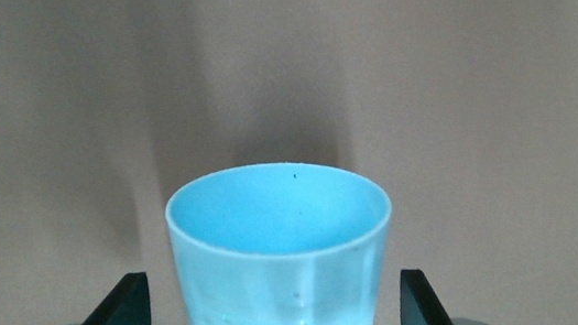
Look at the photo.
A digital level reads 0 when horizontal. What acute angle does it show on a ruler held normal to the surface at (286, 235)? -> Approx. 83°.
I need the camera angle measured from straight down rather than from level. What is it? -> Approx. 14°.
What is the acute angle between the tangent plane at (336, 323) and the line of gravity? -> Approx. 63°.
